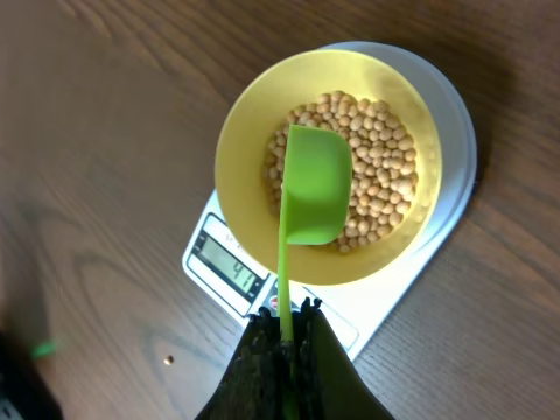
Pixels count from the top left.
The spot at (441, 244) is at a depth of 245 mm.
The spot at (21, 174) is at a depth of 431 mm.
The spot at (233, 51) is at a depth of 308 mm.
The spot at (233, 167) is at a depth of 224 mm.
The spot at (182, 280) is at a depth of 335 mm.
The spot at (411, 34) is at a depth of 250 mm.
